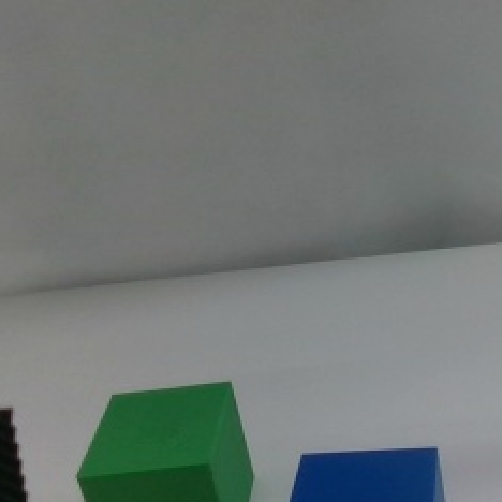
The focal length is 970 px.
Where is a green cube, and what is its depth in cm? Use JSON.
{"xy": [161, 475], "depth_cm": 35.7}
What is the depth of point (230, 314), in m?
0.551
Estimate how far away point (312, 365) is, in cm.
49.4
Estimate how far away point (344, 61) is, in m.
0.550
